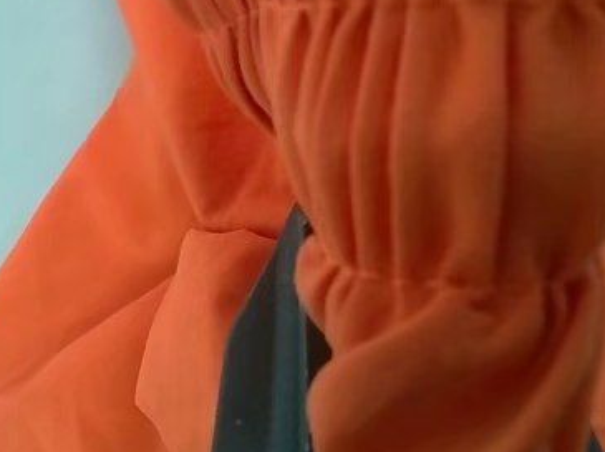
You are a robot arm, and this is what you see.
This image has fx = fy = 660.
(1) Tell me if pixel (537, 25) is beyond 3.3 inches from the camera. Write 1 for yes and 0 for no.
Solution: 0
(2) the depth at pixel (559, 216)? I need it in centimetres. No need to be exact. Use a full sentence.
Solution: Pixel (559, 216) appears at a camera distance of 7 centimetres.
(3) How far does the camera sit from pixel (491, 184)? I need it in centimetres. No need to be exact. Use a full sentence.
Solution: Pixel (491, 184) is at a depth of 7 centimetres.
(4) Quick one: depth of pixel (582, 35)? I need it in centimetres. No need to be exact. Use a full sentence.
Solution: Along the camera's viewing axis, pixel (582, 35) is 6 centimetres out.
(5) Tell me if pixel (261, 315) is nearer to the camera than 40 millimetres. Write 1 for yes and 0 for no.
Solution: 0
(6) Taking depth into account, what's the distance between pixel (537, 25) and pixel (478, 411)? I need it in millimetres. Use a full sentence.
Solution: A straight line from pixel (537, 25) to pixel (478, 411) would be 39 millimetres long.
